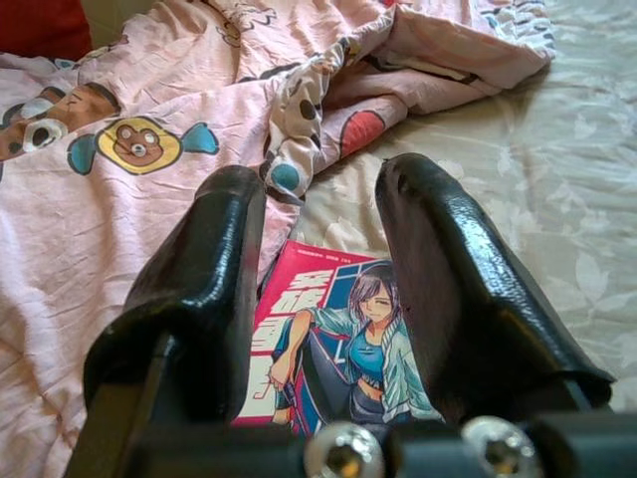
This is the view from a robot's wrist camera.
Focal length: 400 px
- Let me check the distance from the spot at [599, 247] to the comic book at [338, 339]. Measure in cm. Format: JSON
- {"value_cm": 25.1}
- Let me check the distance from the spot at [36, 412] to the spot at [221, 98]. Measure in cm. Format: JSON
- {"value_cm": 33.5}
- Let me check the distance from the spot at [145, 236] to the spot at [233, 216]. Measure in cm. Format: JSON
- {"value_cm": 28.0}
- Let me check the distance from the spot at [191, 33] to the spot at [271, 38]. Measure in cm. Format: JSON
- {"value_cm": 13.8}
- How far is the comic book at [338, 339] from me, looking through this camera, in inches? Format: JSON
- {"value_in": 11.6}
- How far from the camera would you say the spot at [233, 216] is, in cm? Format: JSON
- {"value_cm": 7.4}
